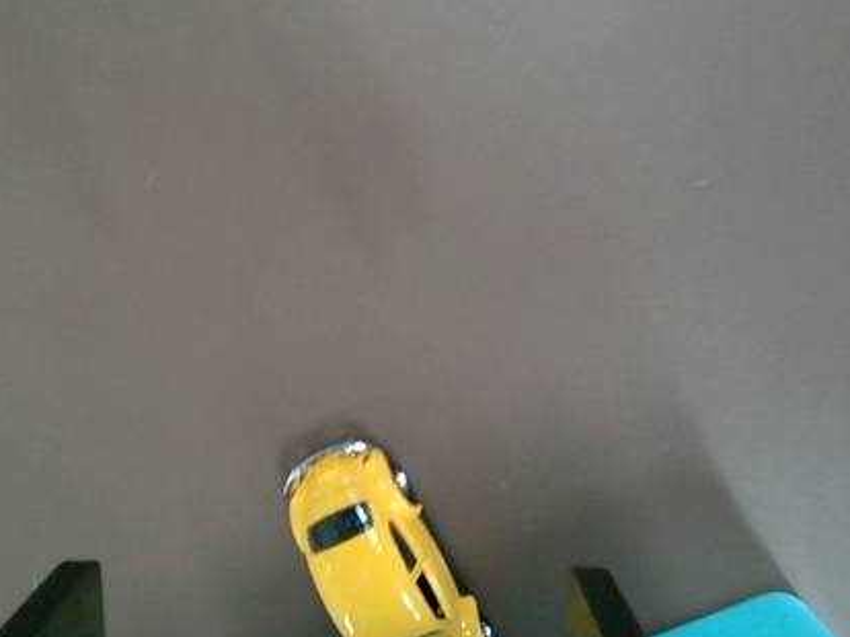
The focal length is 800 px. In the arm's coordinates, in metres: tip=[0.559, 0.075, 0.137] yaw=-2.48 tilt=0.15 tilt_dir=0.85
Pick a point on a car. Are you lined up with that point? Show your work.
Car: at (397, 605)
Where the gripper would land: (418, 397)
Offset right in the picture ≈ -0.003 m
Offset up in the picture ≈ -0.066 m
Picture right, in the arm's axes = (cos(yaw), sin(yaw)) = (cos(-2.48), sin(-2.48)) = (-0.789, -0.614)
Picture up, in the arm's axes = (-sin(yaw), cos(yaw)) = (0.614, -0.789)
Move = offset right * picture right + offset up * picture up = -0.003 * (-0.789, -0.614) + (-0.066) * (0.614, -0.789) = (-0.038, 0.054) m
Target = tip + move = (0.559, 0.075) + (-0.038, 0.054) = (0.521, 0.129) m
Distance to move = sqrt((-0.038)^2 + 0.054^2) = 0.066 m
Lined up (within 0.02 m)? 0.066 >= 0.02, so no
